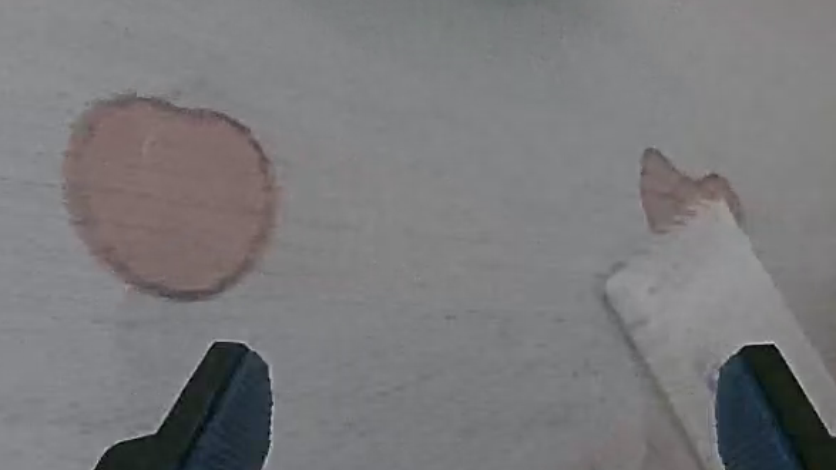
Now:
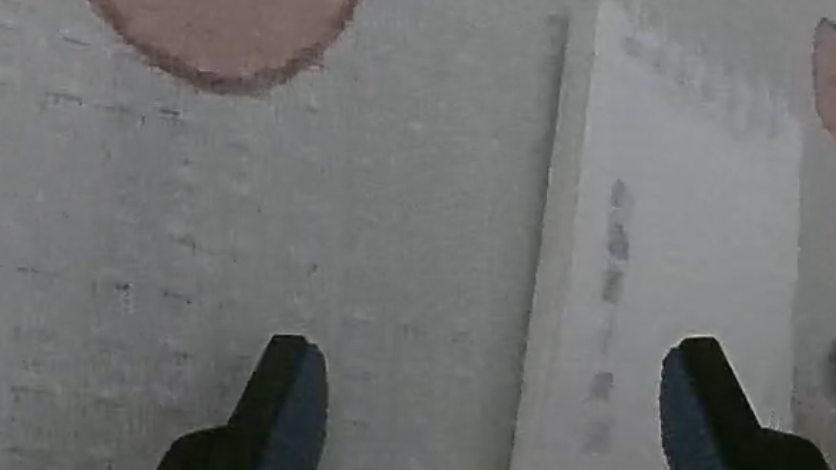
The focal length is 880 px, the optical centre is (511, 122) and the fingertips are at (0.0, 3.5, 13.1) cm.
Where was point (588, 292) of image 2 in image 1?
[479, 388]
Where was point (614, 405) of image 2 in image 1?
[511, 463]
